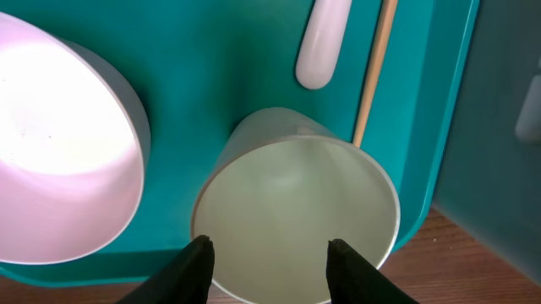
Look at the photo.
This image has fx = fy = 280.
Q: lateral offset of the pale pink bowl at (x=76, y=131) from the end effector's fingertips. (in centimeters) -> Close to 11.5 centimeters left.
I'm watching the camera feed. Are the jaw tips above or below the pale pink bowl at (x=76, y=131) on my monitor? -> In the photo, the jaw tips are below the pale pink bowl at (x=76, y=131).
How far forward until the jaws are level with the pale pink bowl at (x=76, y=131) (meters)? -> About 0.080 meters along the axis.
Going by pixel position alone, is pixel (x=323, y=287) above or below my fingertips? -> In the 2D image, pixel (x=323, y=287) is below the fingertips.
